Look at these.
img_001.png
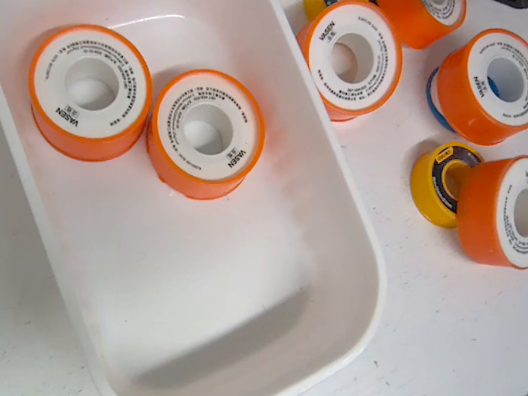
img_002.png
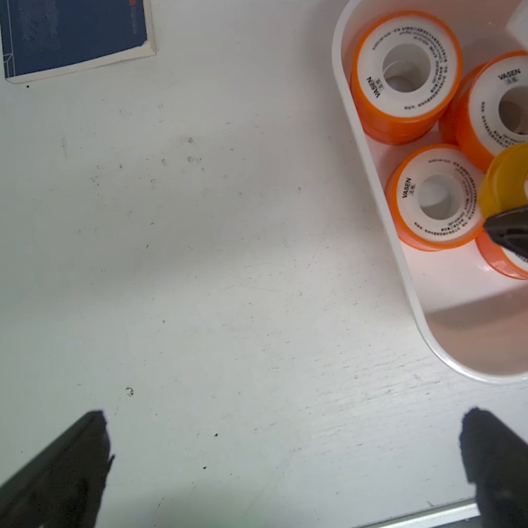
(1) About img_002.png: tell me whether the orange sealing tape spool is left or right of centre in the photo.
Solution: right
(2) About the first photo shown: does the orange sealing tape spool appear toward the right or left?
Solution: left
